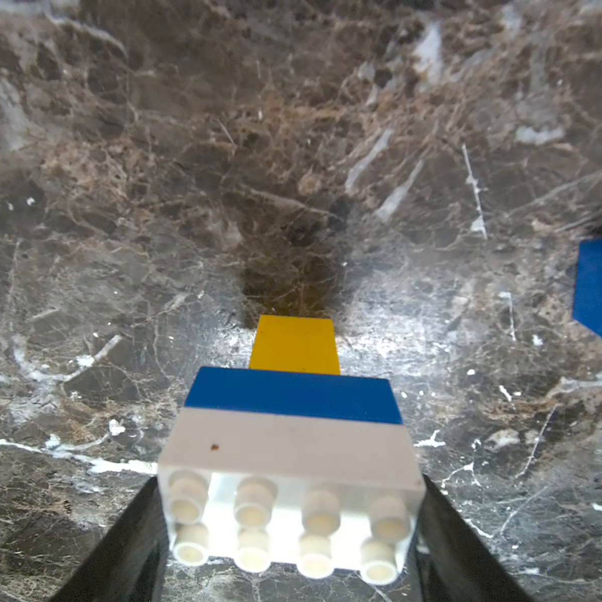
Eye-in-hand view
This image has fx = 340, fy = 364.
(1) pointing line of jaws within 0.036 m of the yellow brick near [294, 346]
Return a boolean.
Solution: true
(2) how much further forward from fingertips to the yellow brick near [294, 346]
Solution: Counting only the direction the gripper points, the yellow brick near [294, 346] is ahead of the jaw tips by 1.9 in.
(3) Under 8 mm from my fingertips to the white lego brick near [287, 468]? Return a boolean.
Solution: false
